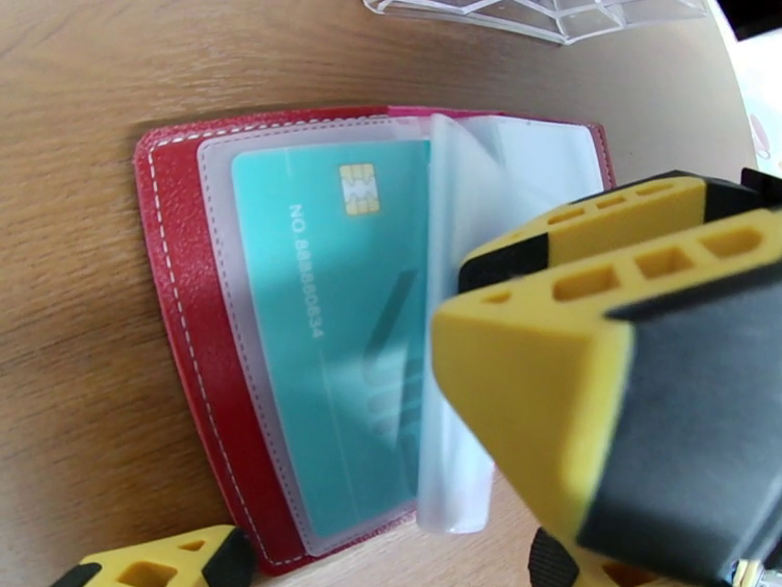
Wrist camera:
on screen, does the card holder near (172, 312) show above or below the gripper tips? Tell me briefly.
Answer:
The card holder near (172, 312) appears above the gripper tips in the image.
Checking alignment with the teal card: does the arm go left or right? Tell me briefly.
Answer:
From what I can see, left.
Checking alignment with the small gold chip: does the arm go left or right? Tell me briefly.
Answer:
From what I can see, left.
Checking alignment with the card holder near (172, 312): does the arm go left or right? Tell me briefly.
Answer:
From what I can see, left.
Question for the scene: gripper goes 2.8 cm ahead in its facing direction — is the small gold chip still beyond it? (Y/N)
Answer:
Y.
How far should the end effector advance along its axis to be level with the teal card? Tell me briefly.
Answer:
The teal card: 2.2 cm.
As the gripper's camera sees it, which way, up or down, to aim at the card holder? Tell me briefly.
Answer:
Up.
